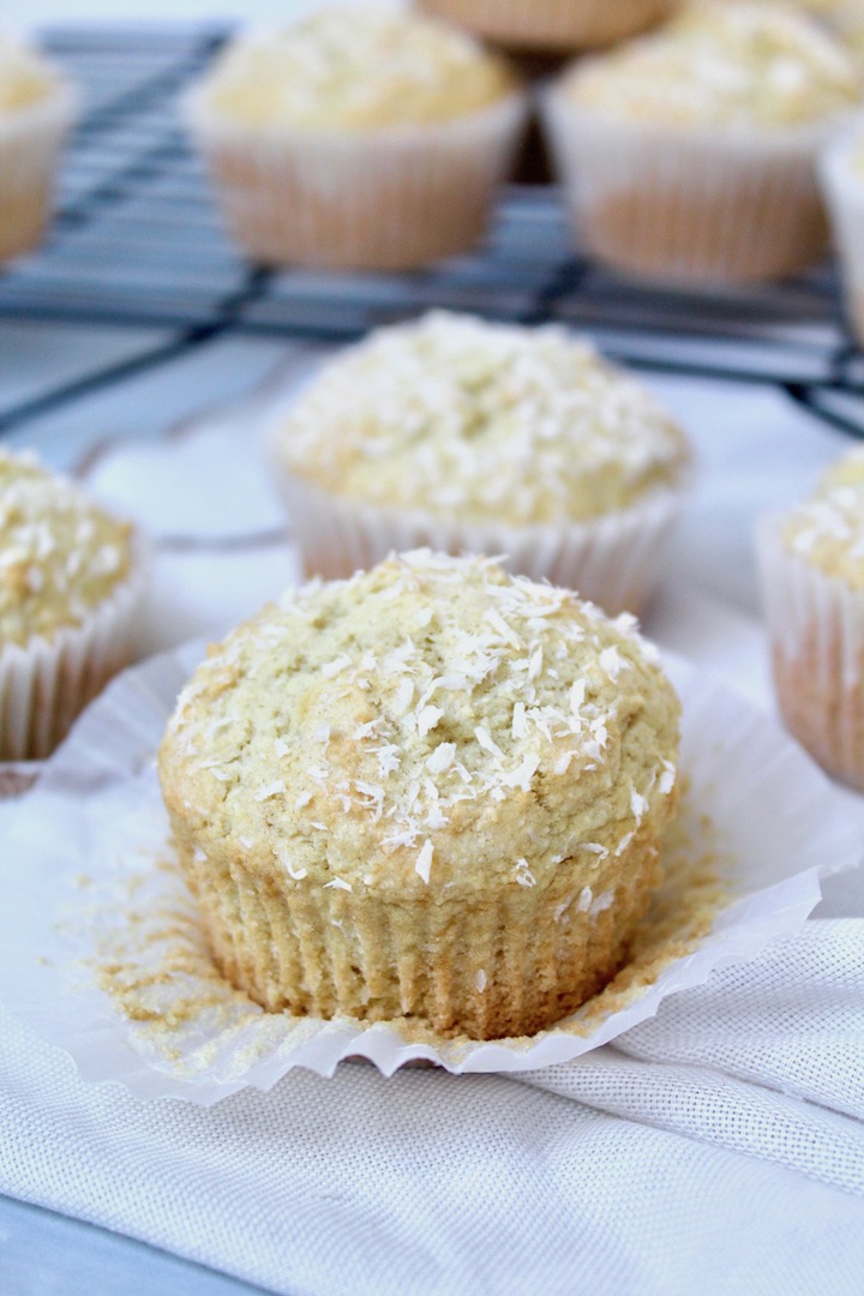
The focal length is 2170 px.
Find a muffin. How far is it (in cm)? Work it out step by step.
Position in the image: (423, 798)
Edge pixels: (174, 826), (675, 767)
Apparent span = √((675 - 174)² + (826 - 767)²) = 504 px
True span ≈ 7.0 cm
Distance = focal length × true span / apparent span = 2170 × 7.0 / 504 = 30.1 cm
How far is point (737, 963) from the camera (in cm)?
30.2
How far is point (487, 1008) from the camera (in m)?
0.305
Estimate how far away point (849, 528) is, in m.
0.361
